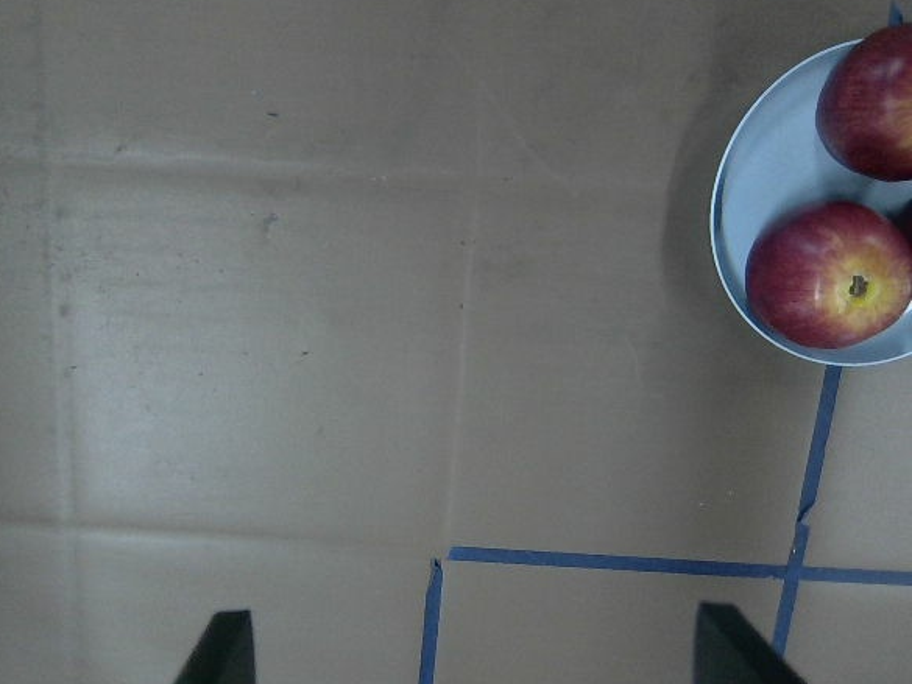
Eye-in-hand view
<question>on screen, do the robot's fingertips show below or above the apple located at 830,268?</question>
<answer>below</answer>
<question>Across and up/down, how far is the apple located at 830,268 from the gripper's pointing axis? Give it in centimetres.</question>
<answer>19.7 cm to the right, 8.7 cm up</answer>
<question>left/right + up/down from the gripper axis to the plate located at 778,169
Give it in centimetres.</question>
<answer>19.7 cm to the right, 14.6 cm up</answer>
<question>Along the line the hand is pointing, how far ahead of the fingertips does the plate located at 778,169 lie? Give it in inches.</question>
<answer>10.7 in</answer>
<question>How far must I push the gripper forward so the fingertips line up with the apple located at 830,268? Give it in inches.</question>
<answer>8.4 in</answer>
